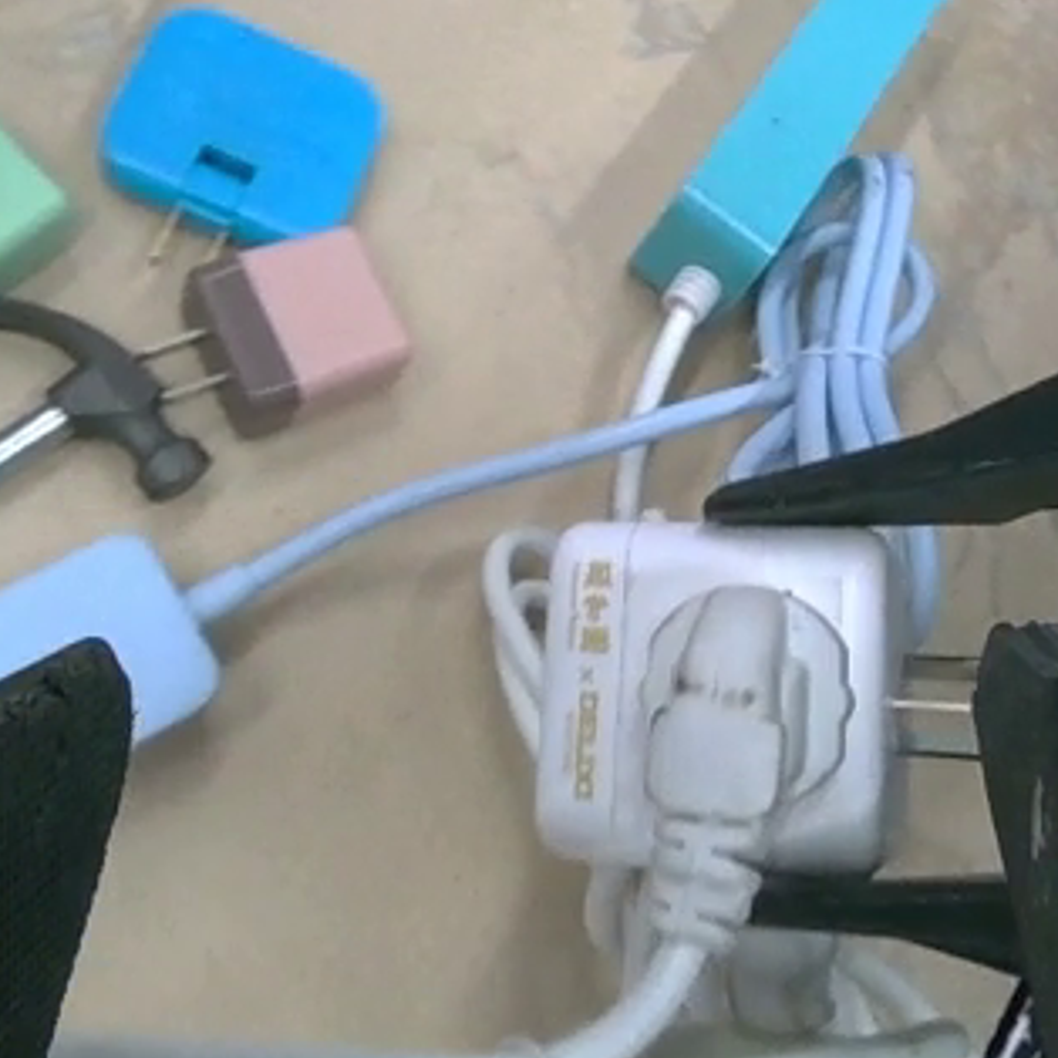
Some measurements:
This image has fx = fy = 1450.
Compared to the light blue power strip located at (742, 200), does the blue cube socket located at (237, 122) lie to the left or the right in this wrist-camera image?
Left.
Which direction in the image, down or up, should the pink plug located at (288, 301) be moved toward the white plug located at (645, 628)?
Down.
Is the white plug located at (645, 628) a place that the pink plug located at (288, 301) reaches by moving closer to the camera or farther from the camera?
Closer.
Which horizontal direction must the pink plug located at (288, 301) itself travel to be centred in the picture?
Right.
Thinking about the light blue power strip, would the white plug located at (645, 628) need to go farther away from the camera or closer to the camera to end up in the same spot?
Farther.
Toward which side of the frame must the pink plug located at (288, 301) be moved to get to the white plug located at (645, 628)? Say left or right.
Right.
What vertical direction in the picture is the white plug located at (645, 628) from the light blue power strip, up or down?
Down.
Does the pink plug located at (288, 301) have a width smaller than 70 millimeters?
Yes.
